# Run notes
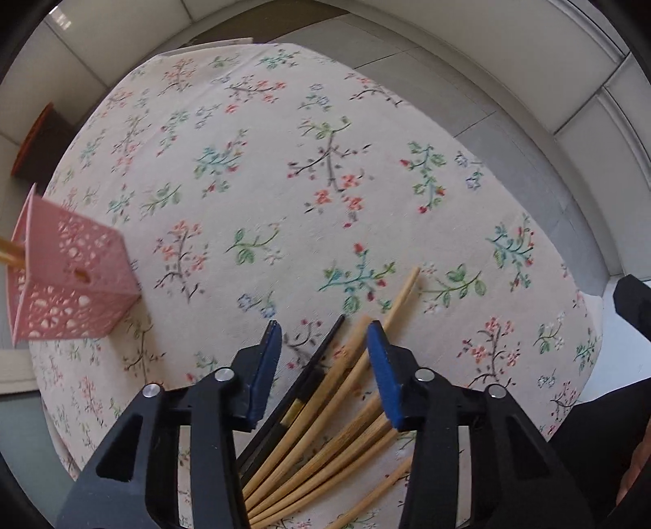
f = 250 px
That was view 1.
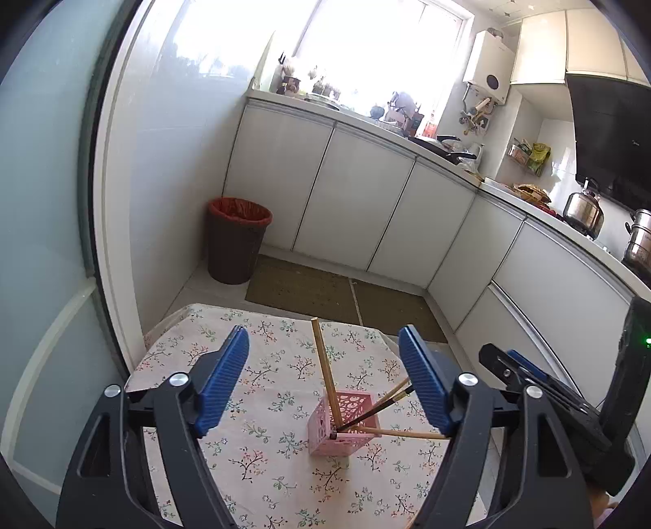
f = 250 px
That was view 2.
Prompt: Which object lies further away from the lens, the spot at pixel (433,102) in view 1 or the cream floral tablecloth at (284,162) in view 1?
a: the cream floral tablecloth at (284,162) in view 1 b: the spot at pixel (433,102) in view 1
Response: b

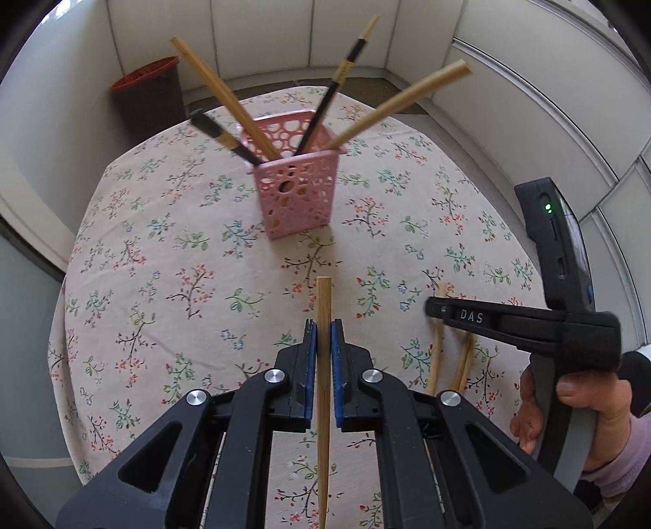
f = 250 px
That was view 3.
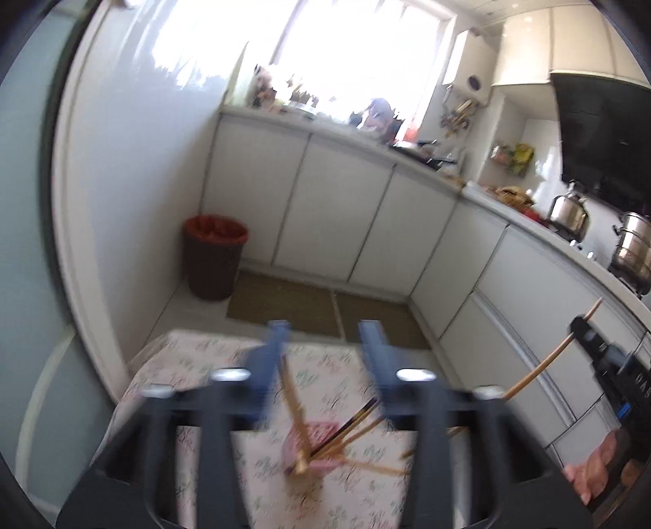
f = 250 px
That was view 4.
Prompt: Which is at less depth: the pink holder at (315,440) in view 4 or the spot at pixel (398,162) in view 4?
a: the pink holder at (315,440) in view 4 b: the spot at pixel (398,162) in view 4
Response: a

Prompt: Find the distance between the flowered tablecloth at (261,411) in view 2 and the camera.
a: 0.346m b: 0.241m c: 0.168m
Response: a

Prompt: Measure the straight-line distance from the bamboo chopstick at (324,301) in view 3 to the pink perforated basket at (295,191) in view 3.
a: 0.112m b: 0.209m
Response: a

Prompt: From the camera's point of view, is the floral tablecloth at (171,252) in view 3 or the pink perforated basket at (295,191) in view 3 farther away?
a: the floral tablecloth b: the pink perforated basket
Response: a

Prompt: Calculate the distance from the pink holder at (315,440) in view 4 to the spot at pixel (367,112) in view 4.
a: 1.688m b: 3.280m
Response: a

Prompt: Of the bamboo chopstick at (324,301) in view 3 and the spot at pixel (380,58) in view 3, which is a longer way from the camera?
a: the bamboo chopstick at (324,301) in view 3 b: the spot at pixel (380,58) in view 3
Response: b

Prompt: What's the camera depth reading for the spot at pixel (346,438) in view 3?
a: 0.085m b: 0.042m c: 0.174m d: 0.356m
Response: c

